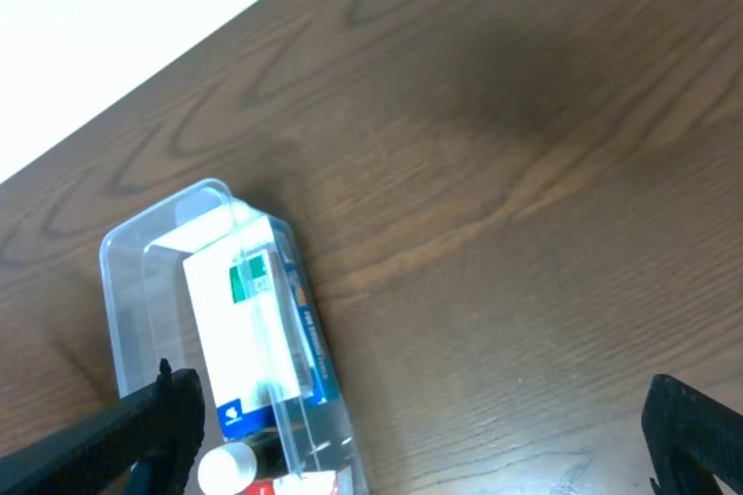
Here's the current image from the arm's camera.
| depth at the container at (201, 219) (m) | 0.371 |
| side offset from the gripper to the container (m; use signs: + is right) | -0.186 |
